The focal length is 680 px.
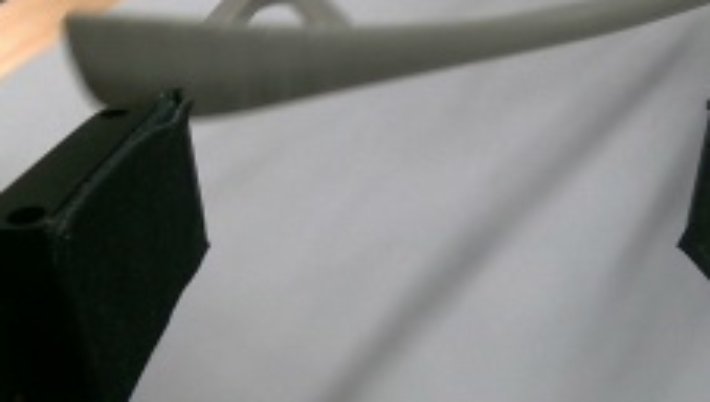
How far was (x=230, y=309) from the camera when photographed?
325 millimetres

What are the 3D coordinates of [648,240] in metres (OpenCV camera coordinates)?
(0.148, 0.020, 0.331)

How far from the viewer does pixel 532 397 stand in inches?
11.31

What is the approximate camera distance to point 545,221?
343 millimetres

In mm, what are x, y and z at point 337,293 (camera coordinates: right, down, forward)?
(-7, 44, 326)

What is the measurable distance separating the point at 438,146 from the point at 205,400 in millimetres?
179

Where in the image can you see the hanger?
[403, 58]

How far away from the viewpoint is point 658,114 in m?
0.382

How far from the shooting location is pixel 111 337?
0.277 feet

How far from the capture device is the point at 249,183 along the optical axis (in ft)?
1.220

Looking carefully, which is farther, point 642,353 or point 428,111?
point 428,111

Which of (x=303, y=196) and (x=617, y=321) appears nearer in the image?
(x=617, y=321)

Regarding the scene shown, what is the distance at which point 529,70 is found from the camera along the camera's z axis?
0.412m

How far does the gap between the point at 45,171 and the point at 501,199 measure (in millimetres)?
293

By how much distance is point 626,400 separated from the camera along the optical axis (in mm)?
283

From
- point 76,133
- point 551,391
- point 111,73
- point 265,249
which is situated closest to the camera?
point 76,133

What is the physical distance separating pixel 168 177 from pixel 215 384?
0.223 meters

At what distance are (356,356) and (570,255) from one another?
0.116 m
